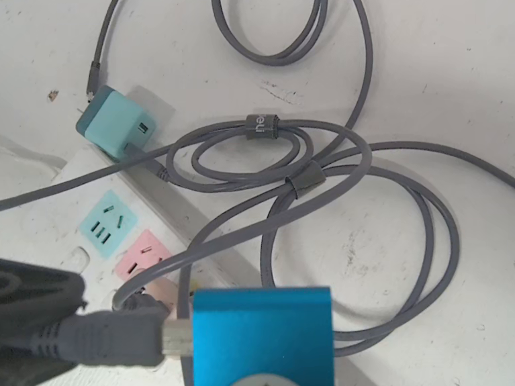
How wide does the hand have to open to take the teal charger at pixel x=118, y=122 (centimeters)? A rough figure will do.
5 cm.
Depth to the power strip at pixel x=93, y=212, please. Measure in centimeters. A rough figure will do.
31 cm.
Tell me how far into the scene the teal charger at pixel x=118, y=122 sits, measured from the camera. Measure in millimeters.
334 mm.
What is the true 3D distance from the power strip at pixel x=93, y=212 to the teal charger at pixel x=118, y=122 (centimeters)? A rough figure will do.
7 cm.
